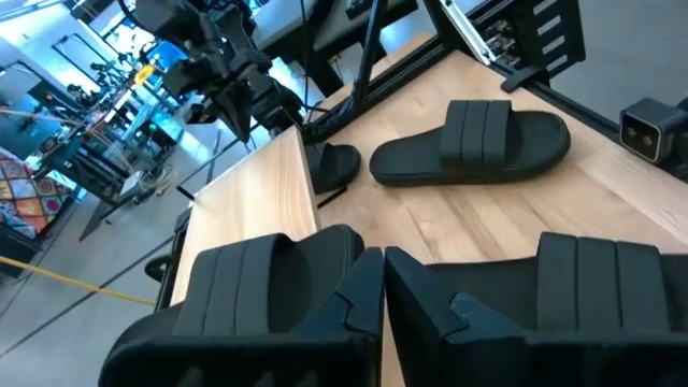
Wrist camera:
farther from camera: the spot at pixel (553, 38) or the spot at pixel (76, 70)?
The spot at pixel (76, 70)
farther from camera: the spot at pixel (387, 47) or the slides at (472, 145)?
The spot at pixel (387, 47)
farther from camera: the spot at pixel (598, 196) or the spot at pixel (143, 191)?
The spot at pixel (143, 191)
